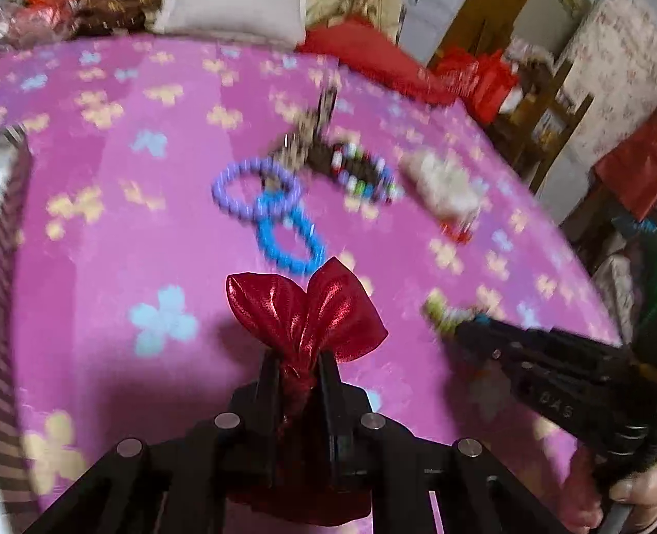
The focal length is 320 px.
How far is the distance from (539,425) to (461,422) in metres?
0.11

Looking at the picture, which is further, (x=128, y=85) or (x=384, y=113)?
(x=384, y=113)

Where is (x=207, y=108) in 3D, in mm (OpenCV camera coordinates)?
(-126, -175, 297)

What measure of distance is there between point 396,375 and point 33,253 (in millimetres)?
244

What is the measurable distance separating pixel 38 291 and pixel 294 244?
0.17 meters

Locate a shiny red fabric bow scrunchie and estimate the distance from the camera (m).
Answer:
(306, 313), 0.128 m

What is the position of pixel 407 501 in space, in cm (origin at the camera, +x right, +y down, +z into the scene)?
(1.7, 4.6, 4.9)

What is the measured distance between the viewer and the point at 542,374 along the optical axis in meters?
0.13

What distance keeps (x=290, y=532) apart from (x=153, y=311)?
135 millimetres

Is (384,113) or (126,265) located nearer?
(126,265)

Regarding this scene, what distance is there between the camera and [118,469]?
0.161 ft

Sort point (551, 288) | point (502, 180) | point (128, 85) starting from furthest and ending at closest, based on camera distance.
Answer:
1. point (502, 180)
2. point (551, 288)
3. point (128, 85)

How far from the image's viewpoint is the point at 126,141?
0.22 meters

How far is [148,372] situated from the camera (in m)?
0.13

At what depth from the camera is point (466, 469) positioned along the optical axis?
58 millimetres

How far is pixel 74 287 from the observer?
0.14 m

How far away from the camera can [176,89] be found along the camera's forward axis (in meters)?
0.30

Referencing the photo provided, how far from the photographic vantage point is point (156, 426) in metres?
0.12
